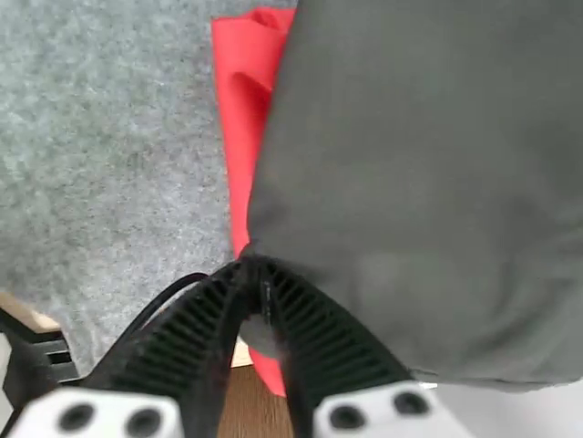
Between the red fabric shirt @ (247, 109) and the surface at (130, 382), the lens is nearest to the surface at (130, 382).
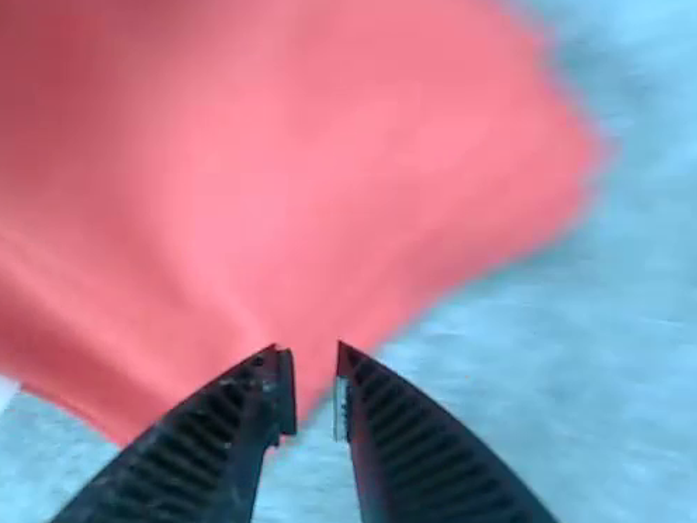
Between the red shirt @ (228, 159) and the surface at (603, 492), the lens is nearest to the red shirt @ (228, 159).
